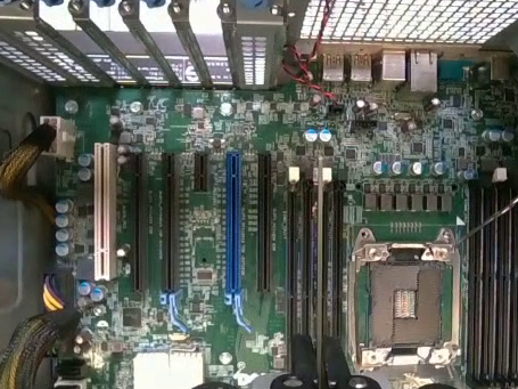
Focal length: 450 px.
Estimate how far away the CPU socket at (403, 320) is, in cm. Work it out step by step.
Real size ≈ 8.2 cm
Edge pixels: (403, 243), (403, 365)
Size in pixels = 365 - 243 = 122 px
Distance = focal length · real size / size in pixels = 450 · 8.2 / 122 = 30.2 cm
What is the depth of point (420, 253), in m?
0.303
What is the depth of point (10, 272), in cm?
25.2
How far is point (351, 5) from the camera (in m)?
0.210
